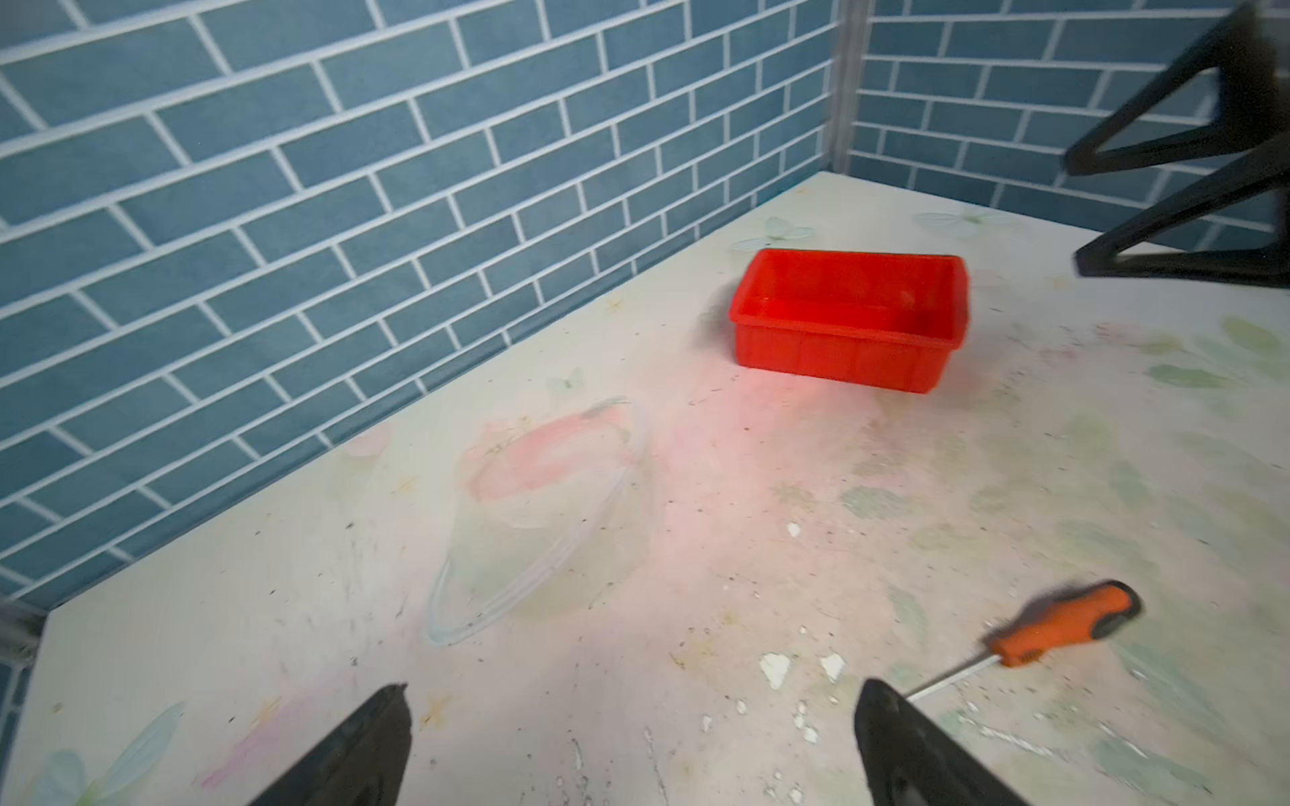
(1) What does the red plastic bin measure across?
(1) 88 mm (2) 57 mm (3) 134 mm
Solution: 3
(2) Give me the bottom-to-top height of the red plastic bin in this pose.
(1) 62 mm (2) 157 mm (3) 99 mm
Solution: 1
